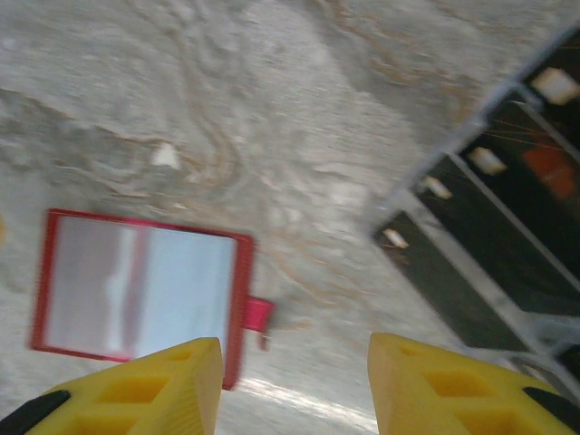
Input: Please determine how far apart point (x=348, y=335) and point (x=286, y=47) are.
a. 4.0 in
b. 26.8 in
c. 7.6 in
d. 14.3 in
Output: c. 7.6 in
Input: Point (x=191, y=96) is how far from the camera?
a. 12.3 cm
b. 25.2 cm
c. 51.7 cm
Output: b. 25.2 cm
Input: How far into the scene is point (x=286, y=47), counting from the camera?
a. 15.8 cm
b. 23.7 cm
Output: b. 23.7 cm
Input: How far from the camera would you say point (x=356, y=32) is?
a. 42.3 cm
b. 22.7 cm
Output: b. 22.7 cm
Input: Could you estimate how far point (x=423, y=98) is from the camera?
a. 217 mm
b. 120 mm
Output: a. 217 mm
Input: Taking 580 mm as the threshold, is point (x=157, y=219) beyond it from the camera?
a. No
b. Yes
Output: a. No
